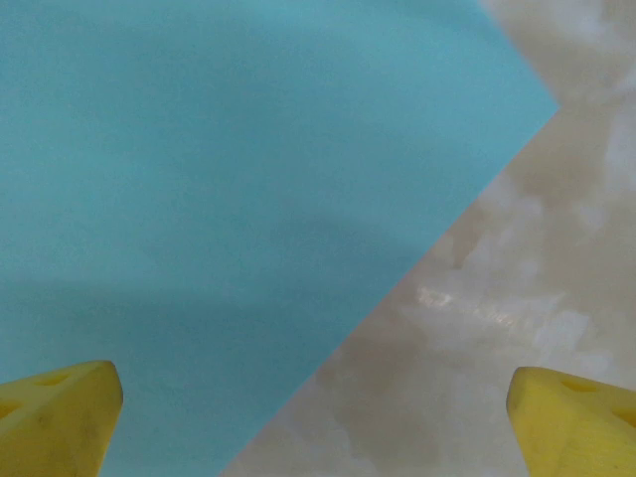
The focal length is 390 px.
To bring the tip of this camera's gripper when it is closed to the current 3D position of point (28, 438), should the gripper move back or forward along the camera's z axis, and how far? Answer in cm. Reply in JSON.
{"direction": "back", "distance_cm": 2.8}

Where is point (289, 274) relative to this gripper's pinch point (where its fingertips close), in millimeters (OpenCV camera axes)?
(-7, -25, 21)

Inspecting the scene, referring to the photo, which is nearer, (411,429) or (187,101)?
(187,101)

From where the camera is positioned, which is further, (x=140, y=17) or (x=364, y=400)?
(x=364, y=400)

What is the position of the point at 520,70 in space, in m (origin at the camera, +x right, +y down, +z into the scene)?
(0.064, -0.053, 0.119)

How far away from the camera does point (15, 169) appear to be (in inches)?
3.89

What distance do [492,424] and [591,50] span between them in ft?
0.416

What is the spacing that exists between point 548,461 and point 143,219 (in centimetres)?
11.1

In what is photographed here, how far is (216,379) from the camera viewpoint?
0.115 m

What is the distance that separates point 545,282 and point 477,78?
70 mm

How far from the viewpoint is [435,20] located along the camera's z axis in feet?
0.368

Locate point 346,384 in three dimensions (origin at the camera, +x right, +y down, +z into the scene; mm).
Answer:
(11, 44, 122)

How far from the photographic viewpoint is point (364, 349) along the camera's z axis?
122mm

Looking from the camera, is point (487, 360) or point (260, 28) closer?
point (260, 28)

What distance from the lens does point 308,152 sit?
0.111 m

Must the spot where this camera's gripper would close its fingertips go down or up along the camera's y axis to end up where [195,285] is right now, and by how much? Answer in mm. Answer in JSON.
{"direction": "up", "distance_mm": 22}

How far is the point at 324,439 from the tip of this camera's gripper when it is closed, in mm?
42

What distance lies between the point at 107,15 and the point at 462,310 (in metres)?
0.131

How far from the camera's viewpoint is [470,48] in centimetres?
11.5

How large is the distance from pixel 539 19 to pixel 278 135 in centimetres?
8.7

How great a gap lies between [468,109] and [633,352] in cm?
10.8

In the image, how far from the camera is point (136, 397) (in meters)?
0.112

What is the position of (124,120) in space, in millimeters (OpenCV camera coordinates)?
(-49, -32, 102)

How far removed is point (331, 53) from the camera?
0.108 m

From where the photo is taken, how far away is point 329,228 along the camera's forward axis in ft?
0.377
